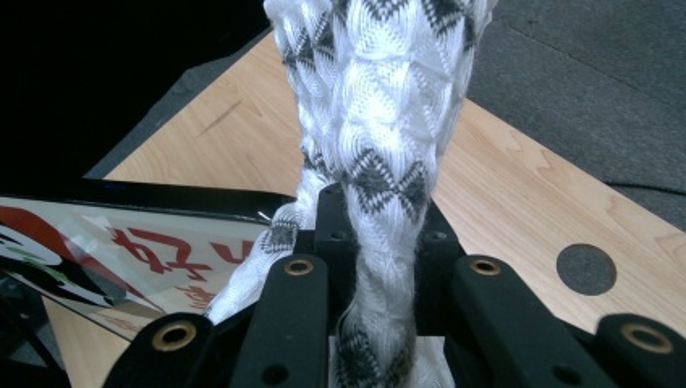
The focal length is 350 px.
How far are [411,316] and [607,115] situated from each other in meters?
1.27

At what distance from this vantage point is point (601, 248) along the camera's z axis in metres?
0.34

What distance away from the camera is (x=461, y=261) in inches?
2.93

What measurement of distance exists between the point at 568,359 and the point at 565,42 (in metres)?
1.44

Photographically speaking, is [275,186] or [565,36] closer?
[275,186]

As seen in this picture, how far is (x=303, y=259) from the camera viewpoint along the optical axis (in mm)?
73

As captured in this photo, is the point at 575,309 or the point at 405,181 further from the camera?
the point at 575,309

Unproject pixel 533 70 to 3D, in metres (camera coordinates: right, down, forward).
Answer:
(0.637, -0.411, 1.166)

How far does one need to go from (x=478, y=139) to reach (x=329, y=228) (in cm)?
38.0

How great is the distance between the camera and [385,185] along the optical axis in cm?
7.0

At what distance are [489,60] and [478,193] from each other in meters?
1.02

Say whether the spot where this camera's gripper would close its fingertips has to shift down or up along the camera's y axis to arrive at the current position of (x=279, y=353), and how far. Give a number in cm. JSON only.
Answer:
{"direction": "down", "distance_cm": 1.7}

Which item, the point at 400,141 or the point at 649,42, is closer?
the point at 400,141

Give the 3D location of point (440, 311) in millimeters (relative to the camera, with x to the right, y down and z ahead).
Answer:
(22, 27, 80)

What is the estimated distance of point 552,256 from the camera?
1.137 ft

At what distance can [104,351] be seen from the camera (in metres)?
0.44

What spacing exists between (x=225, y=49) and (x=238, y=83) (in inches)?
37.40

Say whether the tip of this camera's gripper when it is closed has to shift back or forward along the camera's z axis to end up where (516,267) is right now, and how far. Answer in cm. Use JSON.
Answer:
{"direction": "forward", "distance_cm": 23.8}

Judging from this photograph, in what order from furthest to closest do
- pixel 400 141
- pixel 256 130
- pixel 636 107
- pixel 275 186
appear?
1. pixel 636 107
2. pixel 256 130
3. pixel 275 186
4. pixel 400 141

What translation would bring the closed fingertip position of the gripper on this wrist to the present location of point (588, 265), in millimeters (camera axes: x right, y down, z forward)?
(227, 63, 223)

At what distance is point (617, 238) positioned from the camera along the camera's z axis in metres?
0.34

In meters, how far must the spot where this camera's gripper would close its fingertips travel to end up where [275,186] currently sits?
0.36

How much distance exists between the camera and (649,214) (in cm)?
33.9

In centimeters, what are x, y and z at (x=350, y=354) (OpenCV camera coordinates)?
(0.2, 3.7, 8.0)

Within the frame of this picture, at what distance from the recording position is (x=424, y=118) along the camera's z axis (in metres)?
0.07

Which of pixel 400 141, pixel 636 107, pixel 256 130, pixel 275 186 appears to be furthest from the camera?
pixel 636 107

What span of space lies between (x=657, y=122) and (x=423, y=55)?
1.31 meters
